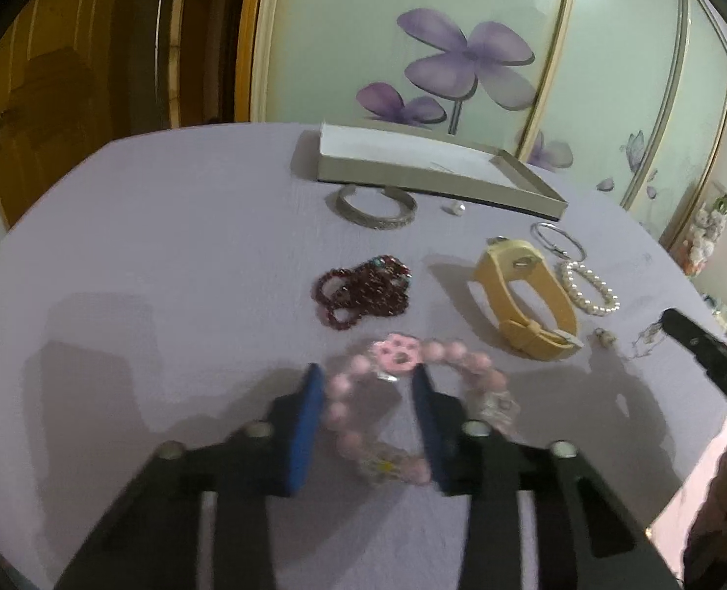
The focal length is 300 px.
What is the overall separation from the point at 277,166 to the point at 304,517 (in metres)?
0.299

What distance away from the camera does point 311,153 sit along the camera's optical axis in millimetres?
321

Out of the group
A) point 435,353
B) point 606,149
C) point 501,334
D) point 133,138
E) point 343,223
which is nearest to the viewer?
point 435,353

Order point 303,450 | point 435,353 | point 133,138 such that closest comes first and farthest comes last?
point 303,450 → point 435,353 → point 133,138

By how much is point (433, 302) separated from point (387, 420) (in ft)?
0.262

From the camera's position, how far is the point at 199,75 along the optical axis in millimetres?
2216

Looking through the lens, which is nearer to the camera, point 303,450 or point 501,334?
point 303,450

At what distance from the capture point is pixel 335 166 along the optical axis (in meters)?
0.252

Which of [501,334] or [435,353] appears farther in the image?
[501,334]

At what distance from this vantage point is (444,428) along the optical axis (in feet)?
0.254

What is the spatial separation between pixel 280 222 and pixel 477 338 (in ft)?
0.505

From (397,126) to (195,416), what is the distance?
1.424 feet

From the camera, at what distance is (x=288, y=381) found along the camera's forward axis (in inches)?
4.93

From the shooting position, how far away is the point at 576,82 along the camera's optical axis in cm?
63.0

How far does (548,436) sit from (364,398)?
98mm

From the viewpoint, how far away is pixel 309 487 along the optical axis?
9.4 centimetres

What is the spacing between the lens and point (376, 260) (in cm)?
18.5

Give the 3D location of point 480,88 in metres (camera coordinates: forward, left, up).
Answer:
(0.666, -0.331, 0.596)

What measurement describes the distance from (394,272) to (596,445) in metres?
0.163

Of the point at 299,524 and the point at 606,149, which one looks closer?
the point at 299,524

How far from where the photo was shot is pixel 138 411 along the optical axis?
0.322 ft

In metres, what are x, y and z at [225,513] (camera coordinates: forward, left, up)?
(0.046, 0.029, -0.046)

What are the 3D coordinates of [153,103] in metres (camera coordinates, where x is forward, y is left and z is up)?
(1.452, 1.536, 1.405)
